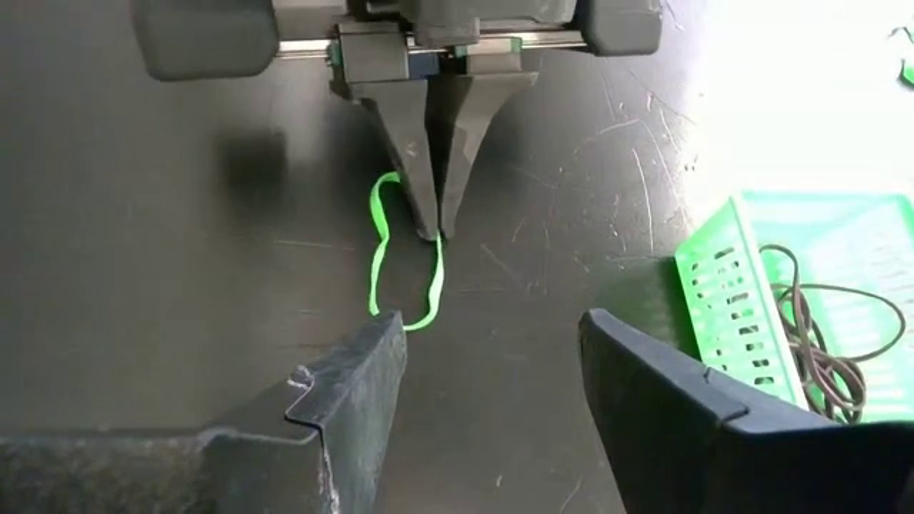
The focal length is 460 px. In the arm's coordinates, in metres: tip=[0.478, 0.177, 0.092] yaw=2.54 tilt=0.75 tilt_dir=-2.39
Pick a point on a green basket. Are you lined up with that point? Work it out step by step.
Green basket: at (846, 233)
Going straight down, the gripper lands at: (440, 379)
Gap right in the picture ≈ 0.209 m
Gap up in the picture ≈ 0.076 m
Picture right, in the arm's axes = (cos(yaw), sin(yaw)) = (cos(2.54), sin(2.54)) = (-0.824, 0.566)
Picture up, in the arm's axes = (-sin(yaw), cos(yaw)) = (-0.566, -0.824)
Move = gap right × picture right + gap up × picture up = 0.209 × (-0.824, 0.566) + 0.076 × (-0.566, -0.824) = (-0.215, 0.056) m
New position = tip + move = (0.478, 0.177) + (-0.215, 0.056) = (0.263, 0.233) m
Length of the move = √((-0.215)² + 0.056²) = 0.222 m
Lined up (within 0.02 m)? 0.222 ≥ 0.02, so no
